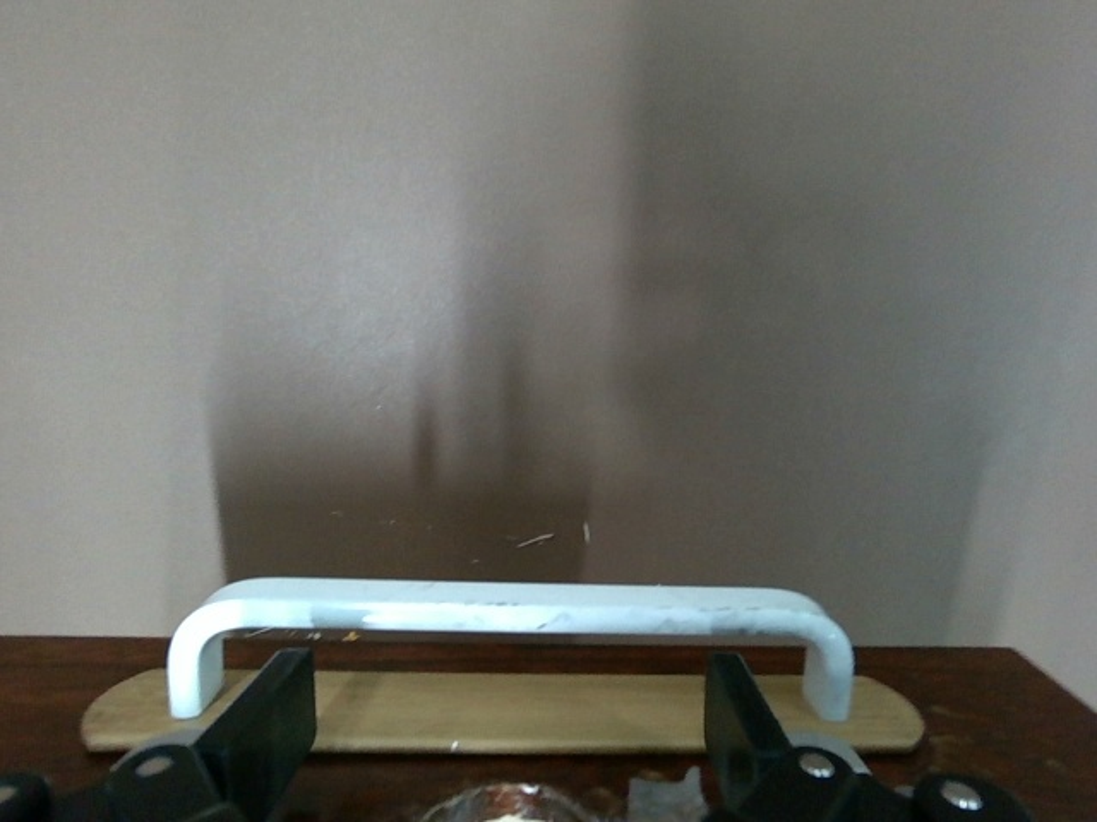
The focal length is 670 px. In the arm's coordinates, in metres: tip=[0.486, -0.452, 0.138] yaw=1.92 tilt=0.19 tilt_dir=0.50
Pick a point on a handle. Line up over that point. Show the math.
Handle: pixel (515, 608)
Going straight down, the gripper lands at: (521, 466)
Offset right in the picture: about 0.002 m
Offset up in the picture: about 0.016 m, after correcting for the viewing angle (in raw pixels, the point is below the landing spot)
Picture right, in the arm's axes = (cos(yaw), sin(yaw)) = (cos(1.92), sin(1.92)) = (-0.342, 0.940)
Picture up, in the arm's axes = (-sin(yaw), cos(yaw)) = (-0.940, -0.342)
Move = offset right * picture right + offset up * picture up = 0.002 * (-0.342, 0.940) + 0.016 * (-0.940, -0.342) = (-0.016, -0.004) m
New position = tip + move = (0.486, -0.452) + (-0.016, -0.004) = (0.470, -0.456) m
Length of the move = sqrt((-0.016)^2 + (-0.004)^2) = 0.016 m
Lined up before moving (within 0.02 m)? 0.016 < 0.02, so yes
